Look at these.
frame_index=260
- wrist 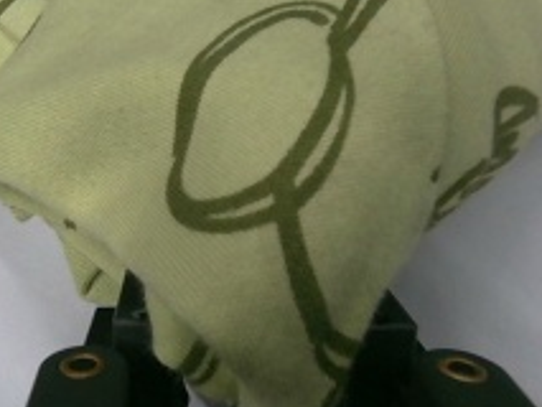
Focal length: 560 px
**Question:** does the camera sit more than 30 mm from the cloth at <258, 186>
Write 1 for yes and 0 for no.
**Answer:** 1

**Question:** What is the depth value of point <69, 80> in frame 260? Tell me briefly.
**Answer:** The depth of point <69, 80> in frame 260 is 63 mm.

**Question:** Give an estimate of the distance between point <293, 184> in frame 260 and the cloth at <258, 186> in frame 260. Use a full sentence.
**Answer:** The estimated distance from the cloth at <258, 186> in frame 260 to point <293, 184> in frame 260 is 3 mm.

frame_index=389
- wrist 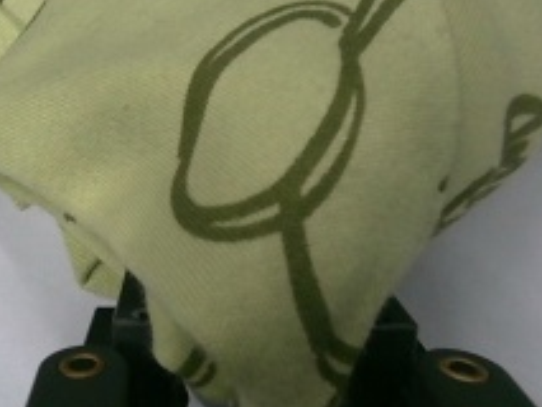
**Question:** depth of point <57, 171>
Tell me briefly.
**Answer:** Point <57, 171> is at a depth of 63 mm.

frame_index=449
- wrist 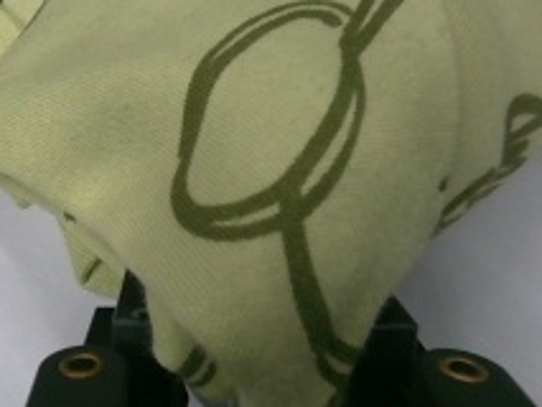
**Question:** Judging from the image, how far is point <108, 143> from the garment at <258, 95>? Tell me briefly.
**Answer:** From point <108, 143> to the garment at <258, 95> it is 19 mm.

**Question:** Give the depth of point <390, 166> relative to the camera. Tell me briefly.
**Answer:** The depth of point <390, 166> is 64 mm.

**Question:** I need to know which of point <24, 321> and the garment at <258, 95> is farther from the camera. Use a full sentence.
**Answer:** Of point <24, 321> and the garment at <258, 95>, the one farther from the camera is point <24, 321>.

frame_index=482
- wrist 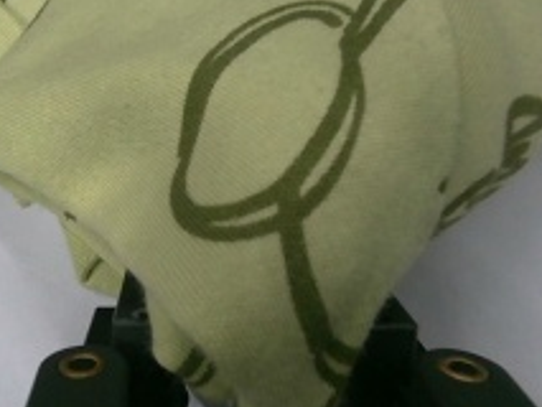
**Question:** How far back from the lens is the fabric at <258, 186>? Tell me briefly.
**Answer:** The camera depth at the fabric at <258, 186> is 54 mm.

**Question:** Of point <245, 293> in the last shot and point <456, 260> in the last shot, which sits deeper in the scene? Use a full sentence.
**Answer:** Between point <245, 293> in the last shot and point <456, 260> in the last shot, the object deeper in the scene is point <456, 260> in the last shot.

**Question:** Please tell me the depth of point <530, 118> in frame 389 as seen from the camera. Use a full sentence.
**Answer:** Point <530, 118> in frame 389 has a depth from the camera of 84 mm.

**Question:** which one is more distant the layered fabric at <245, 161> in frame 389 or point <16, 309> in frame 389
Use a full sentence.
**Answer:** Comparing point <16, 309> in frame 389 and the layered fabric at <245, 161> in frame 389, the more distant object is point <16, 309> in frame 389.

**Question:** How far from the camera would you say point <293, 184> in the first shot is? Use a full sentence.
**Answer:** The camera is separated from point <293, 184> in the first shot by 53 mm.

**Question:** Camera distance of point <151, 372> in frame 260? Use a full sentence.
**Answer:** The camera sees point <151, 372> in frame 260 at a depth of 70 mm.

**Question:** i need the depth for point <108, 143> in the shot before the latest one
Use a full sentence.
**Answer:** Point <108, 143> in the shot before the latest one is at a depth of 67 mm.

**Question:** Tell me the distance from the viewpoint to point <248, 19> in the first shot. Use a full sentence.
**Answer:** Measured from the camera, point <248, 19> in the first shot is 63 mm away.

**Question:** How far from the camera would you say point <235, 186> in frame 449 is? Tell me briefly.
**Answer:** Point <235, 186> in frame 449 is at a depth of 63 mm.

